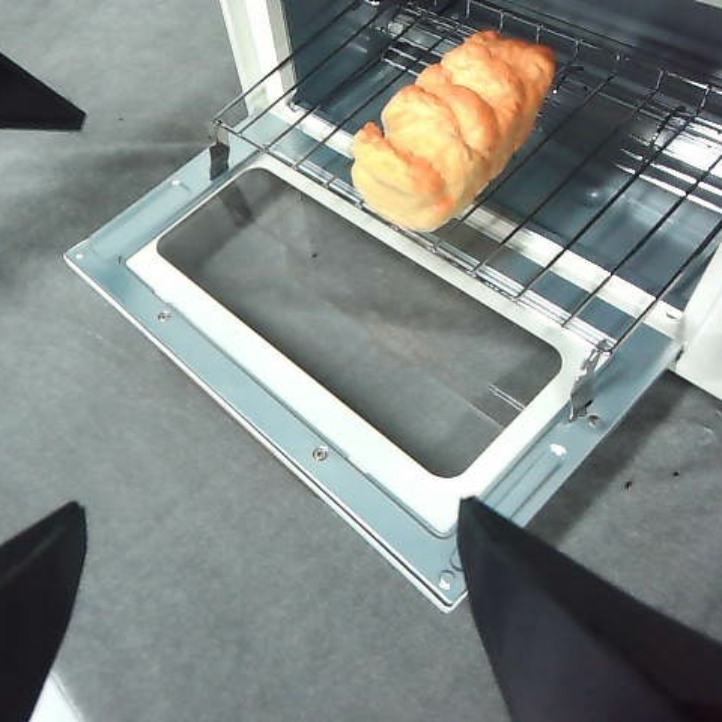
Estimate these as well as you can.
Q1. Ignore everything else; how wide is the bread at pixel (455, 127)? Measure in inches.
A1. 2 inches

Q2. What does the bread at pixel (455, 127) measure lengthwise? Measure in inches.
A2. 4 inches

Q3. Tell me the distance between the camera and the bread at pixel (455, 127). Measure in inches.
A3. 12 inches

